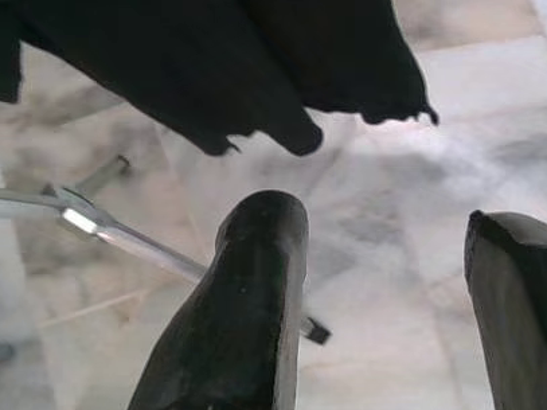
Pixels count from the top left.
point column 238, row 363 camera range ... 0.061 m
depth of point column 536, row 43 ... 0.759 m
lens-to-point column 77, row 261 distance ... 0.960 m
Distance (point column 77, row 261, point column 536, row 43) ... 0.813 m
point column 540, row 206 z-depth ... 0.709 m
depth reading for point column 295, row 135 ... 0.649 m
